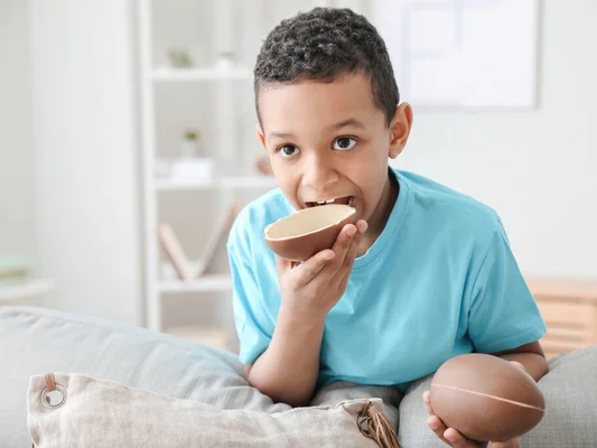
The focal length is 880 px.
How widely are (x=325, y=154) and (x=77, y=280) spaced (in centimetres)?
322

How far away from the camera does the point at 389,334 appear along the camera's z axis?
1.49 meters

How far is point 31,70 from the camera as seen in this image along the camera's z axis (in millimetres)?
4293

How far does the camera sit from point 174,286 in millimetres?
4005

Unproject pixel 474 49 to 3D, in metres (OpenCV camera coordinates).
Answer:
(0.82, -0.82, 4.12)

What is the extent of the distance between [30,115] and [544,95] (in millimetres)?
2446

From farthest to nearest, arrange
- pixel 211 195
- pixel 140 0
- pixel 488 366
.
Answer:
pixel 211 195 > pixel 140 0 > pixel 488 366

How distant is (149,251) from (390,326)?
2.67 metres

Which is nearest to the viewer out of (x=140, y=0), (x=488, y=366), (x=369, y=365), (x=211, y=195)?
(x=488, y=366)

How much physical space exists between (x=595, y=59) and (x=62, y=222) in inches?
103

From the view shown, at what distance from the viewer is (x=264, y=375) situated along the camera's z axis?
1.49 metres

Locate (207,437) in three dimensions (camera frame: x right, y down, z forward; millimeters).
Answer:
(-118, 277, 1146)

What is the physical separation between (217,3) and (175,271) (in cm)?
145

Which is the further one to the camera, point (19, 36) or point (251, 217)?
point (19, 36)

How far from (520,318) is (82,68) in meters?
3.23

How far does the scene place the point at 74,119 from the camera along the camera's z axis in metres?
4.28

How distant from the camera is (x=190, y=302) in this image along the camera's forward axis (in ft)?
15.3

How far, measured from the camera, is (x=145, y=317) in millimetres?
4349

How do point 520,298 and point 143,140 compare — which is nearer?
point 520,298

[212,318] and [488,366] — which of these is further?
[212,318]

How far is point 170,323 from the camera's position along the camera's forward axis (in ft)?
15.1

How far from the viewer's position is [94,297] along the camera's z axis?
4297mm

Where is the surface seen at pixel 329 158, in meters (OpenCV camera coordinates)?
(0.05, -0.10, 1.31)
